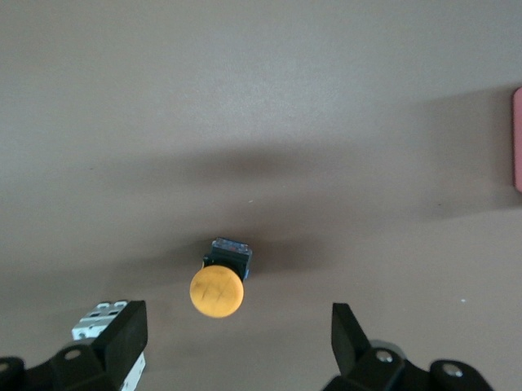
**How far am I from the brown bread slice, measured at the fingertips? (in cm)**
not in view

